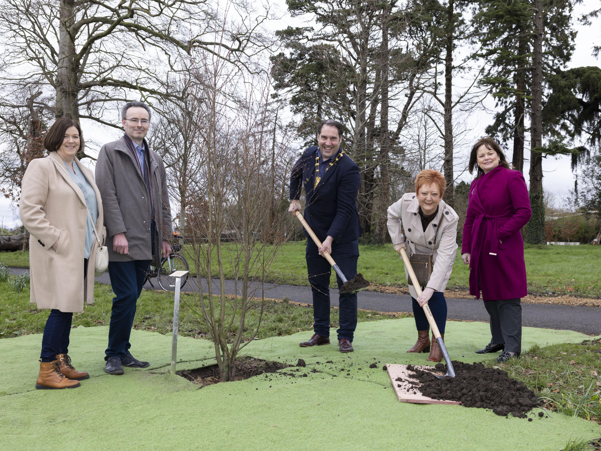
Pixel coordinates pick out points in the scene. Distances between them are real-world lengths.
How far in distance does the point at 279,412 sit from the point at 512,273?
2390mm

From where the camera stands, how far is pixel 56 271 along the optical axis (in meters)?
3.06

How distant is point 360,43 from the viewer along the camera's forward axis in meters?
16.6

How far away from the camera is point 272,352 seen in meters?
4.09

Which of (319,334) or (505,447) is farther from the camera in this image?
(319,334)

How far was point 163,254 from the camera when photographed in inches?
150

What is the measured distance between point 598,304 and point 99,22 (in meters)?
14.2

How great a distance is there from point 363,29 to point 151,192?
14.6 metres

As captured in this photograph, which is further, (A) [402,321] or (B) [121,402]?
(A) [402,321]

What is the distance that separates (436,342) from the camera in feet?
12.1

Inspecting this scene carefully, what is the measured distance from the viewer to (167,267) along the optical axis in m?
11.1

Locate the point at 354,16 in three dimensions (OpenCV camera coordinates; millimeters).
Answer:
(1959, -7569, 16415)

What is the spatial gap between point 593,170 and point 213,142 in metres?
28.3

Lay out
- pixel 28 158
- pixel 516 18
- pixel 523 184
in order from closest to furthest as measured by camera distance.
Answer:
pixel 523 184 < pixel 28 158 < pixel 516 18

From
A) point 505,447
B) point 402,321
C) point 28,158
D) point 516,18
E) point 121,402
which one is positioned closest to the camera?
point 505,447

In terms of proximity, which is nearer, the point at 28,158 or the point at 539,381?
the point at 539,381

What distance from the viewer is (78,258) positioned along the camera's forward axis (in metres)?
3.16

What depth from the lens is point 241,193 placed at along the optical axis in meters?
3.18

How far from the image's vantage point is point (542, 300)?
8.36m

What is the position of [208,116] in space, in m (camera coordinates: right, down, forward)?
(-0.62, -0.73, 3.09)

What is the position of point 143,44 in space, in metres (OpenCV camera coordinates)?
(-4.74, -5.44, 13.83)

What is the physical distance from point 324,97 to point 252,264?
14487 millimetres

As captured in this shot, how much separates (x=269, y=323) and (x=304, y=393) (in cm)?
304
